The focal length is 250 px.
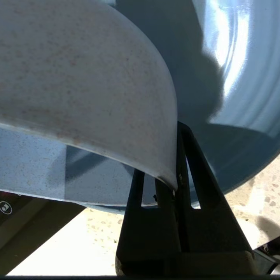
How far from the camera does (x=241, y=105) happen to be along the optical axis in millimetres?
139

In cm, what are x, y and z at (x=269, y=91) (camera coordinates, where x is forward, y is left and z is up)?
(12.7, -6.6, 2.5)

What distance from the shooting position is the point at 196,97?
5.99 inches

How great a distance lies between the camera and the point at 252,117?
0.439 feet

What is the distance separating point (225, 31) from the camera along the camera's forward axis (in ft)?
0.440

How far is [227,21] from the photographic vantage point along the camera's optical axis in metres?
0.132

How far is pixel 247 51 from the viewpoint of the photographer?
0.133 metres

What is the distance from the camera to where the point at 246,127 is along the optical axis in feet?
0.446

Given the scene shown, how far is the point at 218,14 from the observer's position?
13.2cm

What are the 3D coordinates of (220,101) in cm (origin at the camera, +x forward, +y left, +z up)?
(14.7, -4.7, 2.3)

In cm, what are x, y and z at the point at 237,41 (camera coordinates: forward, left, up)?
(13.4, -5.2, 5.2)

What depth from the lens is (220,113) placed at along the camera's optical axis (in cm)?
14.8
